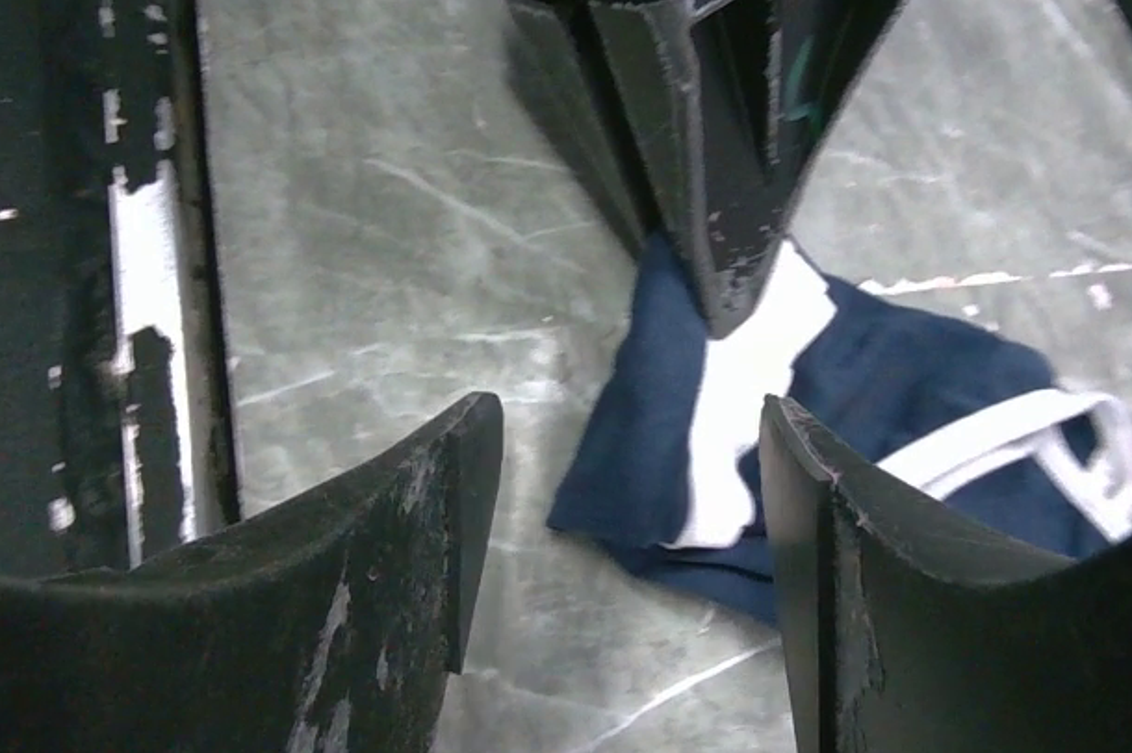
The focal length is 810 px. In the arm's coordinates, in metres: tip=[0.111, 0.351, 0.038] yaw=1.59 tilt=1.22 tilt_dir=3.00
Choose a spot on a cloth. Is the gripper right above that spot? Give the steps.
Cloth: at (941, 397)
Spot straight below the gripper: (600, 432)
Offset right in the image ~ 0.083 m
Offset up in the image ~ 0.012 m
Image right, in the arm's axes = (cos(yaw), sin(yaw)) = (cos(1.59), sin(1.59)) = (-0.019, 1.000)
Image up, in the arm's axes = (-sin(yaw), cos(yaw)) = (-1.000, -0.019)
Move = offset right * image right + offset up * image up = 0.083 * (-0.019, 1.000) + 0.012 * (-1.000, -0.019) = (-0.014, 0.083) m
Goal = tip + move = (0.111, 0.351) + (-0.014, 0.083) = (0.097, 0.434) m
Length of the move = sqrt((-0.014)**2 + 0.083**2) = 0.084 m
Lined up (within 0.02 m)? 0.084 >= 0.02, so no
